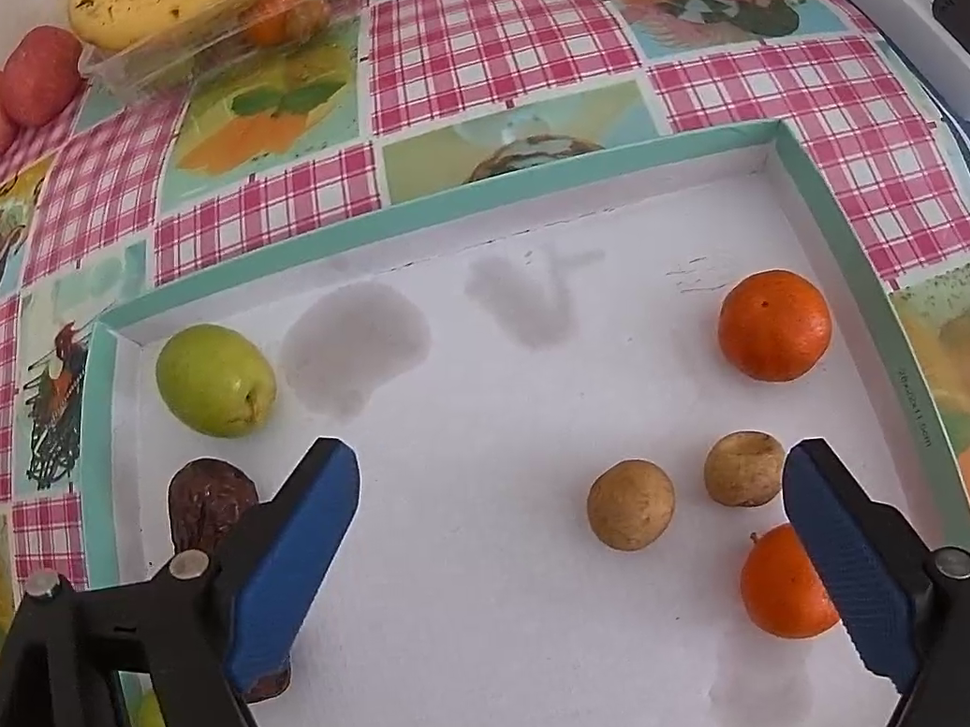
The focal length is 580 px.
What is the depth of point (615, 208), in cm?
21.7
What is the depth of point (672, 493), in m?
0.155
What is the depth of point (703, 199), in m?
0.217
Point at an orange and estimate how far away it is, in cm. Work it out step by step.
Position in the image: (774, 314)
Edge pixels: (738, 368), (810, 282)
Apparent size = √((810 - 738)² + (368 - 282)²) = 112 px
True size ≈ 3.5 cm
Distance = focal length × true size / apparent size = 580 × 3.5 / 112 = 18.1 cm
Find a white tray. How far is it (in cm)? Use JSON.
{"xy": [504, 686], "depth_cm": 14.7}
